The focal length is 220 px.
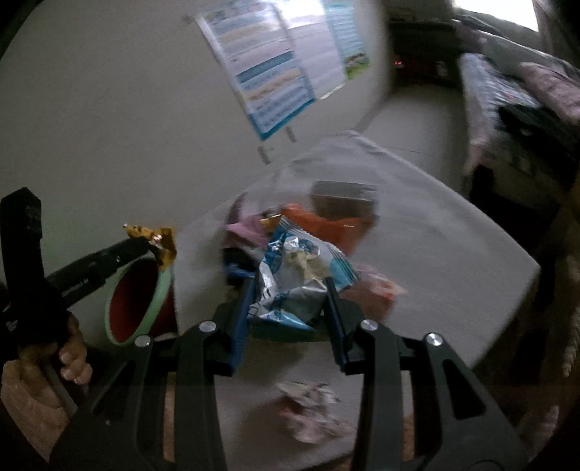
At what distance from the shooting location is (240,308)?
91 mm

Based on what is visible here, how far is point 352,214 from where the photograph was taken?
33.5 cm

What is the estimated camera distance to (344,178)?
0.420 m

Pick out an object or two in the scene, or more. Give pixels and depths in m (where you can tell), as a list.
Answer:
- green bin (152,289)
- orange wrapper (325,225): 0.296 m
- dark box (340,195): 0.323 m
- crumpled wrapper (312,409): 0.164 m
- purple wrapper (246,228): 0.320 m
- pink wrapper (376,285)

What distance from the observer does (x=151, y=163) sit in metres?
0.531

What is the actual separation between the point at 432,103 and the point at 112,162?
2.042 metres

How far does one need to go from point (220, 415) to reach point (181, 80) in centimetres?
78.7

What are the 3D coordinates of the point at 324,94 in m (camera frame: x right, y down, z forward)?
(0.181, -0.684, 0.969)

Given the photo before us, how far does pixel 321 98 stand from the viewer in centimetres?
96.4

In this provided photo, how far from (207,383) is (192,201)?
0.697m

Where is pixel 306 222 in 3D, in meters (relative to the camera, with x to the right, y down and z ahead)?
(0.023, -0.009, 0.298)

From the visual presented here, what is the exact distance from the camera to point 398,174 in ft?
1.230

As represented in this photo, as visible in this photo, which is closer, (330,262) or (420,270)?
(330,262)

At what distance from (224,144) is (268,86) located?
0.993 feet

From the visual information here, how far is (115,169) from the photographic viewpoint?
452mm

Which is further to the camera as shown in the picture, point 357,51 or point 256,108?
point 357,51

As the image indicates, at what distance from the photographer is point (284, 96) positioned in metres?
0.804

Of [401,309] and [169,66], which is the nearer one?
[401,309]
